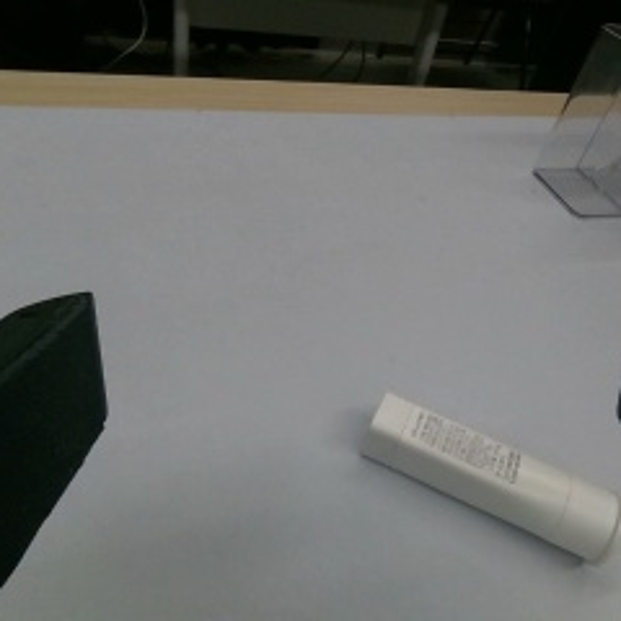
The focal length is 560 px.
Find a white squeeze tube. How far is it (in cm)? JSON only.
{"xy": [420, 443], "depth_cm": 20.2}
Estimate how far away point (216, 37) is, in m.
1.960
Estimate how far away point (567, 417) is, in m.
0.249
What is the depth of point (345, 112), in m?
0.463
